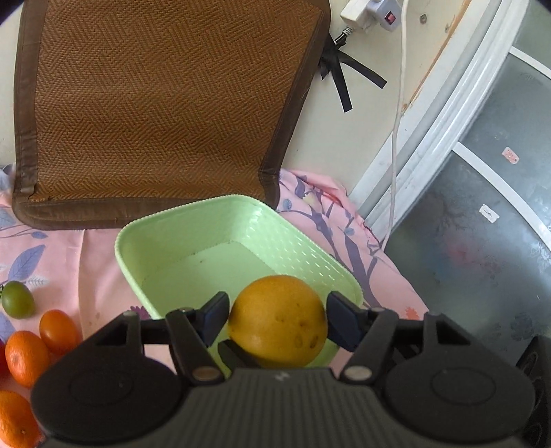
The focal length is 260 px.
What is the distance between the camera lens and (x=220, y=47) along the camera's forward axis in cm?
22.2

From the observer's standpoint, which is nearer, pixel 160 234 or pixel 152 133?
pixel 160 234

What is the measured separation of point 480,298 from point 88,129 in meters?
0.656

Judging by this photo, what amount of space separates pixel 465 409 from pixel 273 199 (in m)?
0.360

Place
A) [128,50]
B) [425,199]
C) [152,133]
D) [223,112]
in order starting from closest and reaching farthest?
[128,50] < [152,133] < [223,112] < [425,199]

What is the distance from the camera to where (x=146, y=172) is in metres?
0.281

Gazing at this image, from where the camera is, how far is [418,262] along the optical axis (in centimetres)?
48.1

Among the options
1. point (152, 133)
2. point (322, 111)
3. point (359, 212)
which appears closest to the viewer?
point (152, 133)

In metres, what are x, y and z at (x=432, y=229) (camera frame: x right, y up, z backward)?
(0.302, 0.016, -0.452)

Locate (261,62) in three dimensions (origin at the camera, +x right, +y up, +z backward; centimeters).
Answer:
(-2.4, 21.0, -25.6)

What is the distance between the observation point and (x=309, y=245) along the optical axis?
0.263m

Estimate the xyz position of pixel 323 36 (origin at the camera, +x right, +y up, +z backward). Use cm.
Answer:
(5.5, 26.6, -26.1)

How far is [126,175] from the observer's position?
26.8 cm

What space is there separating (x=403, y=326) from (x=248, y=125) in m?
0.302

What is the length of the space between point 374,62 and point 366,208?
0.325 metres

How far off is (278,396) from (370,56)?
459 millimetres

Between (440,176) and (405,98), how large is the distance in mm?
178

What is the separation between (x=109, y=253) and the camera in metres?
0.199

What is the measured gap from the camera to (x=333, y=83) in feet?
1.128

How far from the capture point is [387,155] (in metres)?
0.500

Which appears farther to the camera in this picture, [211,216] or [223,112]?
[223,112]

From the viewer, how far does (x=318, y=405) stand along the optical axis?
0.159 ft
